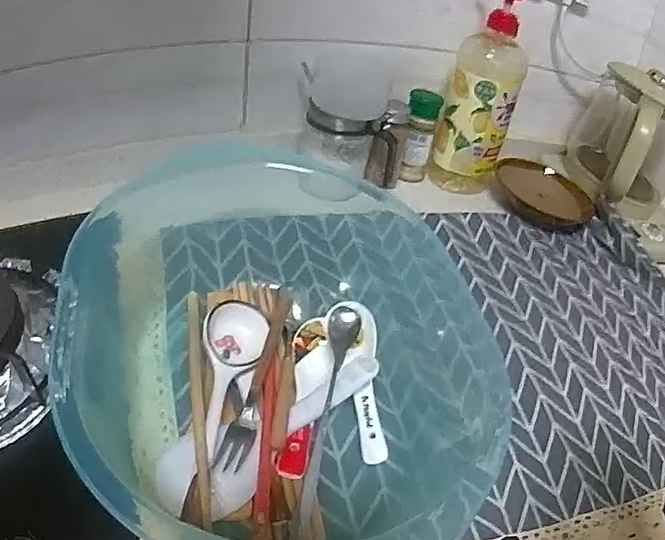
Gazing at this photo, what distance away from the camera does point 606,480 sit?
1.228ft

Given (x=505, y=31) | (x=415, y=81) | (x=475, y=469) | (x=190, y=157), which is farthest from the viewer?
(x=415, y=81)

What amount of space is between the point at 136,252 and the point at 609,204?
0.540 m

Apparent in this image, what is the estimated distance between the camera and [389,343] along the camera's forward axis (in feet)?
1.361

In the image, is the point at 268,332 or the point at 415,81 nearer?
the point at 268,332

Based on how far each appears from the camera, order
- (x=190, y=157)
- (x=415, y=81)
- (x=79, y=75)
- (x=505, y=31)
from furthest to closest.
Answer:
1. (x=415, y=81)
2. (x=505, y=31)
3. (x=79, y=75)
4. (x=190, y=157)

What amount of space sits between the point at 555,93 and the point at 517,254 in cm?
29.9

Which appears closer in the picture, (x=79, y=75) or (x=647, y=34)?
(x=79, y=75)

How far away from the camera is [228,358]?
36.1cm

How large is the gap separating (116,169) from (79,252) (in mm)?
293

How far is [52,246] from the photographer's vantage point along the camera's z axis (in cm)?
47.3

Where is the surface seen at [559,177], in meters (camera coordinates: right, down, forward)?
(0.308, -0.138, 0.683)

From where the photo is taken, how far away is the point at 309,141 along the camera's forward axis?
0.569 meters

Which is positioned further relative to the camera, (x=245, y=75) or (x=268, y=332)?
(x=245, y=75)

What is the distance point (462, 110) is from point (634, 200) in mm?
270

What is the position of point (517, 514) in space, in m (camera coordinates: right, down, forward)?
(0.137, 0.166, 0.337)

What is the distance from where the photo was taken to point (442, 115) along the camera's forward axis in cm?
61.6

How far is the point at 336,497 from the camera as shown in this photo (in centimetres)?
32.9

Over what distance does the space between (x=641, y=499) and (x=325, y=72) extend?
490 millimetres

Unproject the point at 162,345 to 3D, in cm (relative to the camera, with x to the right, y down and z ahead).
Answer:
(-12.9, 5.5, 39.3)

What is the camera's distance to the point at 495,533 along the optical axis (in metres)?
0.323

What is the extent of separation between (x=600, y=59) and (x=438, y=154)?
1.071 feet

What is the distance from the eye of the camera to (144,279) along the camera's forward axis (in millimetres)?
438
